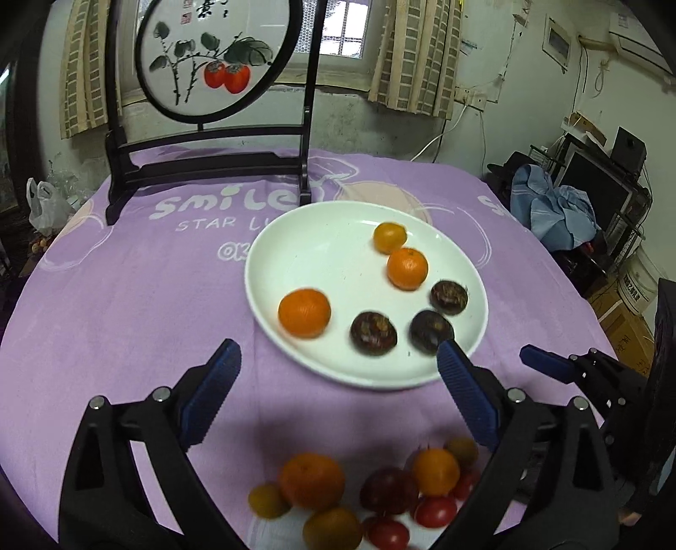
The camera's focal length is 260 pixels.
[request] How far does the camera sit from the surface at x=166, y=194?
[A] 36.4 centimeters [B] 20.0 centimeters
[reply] A
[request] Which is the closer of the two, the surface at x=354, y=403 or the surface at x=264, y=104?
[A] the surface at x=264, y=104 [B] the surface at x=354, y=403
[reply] B
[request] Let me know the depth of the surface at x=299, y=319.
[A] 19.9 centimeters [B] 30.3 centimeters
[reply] A
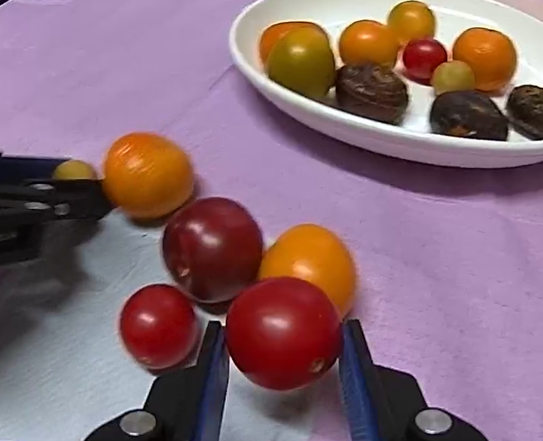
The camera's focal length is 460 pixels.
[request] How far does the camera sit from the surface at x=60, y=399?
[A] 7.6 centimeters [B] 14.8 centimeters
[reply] B
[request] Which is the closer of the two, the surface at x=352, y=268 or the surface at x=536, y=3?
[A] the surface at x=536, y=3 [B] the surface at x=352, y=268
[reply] B
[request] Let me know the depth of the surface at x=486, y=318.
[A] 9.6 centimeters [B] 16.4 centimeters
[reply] B
